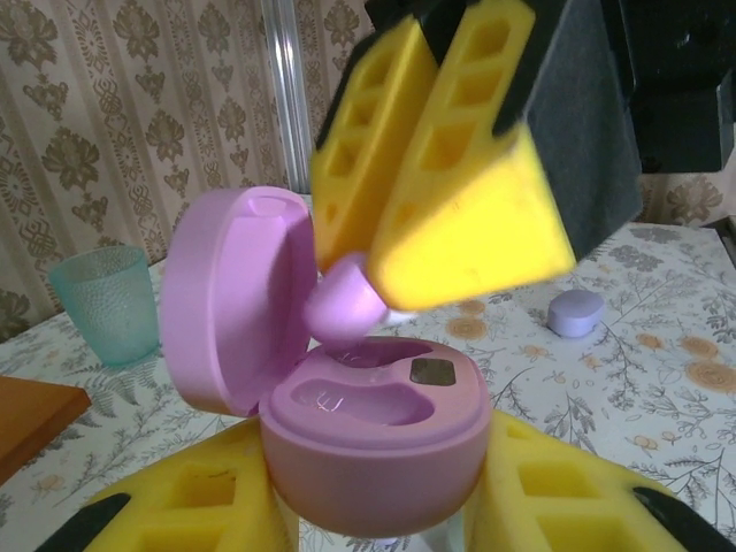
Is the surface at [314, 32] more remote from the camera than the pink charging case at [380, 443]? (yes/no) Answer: yes
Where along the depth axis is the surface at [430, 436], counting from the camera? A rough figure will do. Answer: roughly 0.07m
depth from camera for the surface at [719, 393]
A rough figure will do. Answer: roughly 0.34m
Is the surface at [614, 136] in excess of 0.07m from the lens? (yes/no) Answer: yes
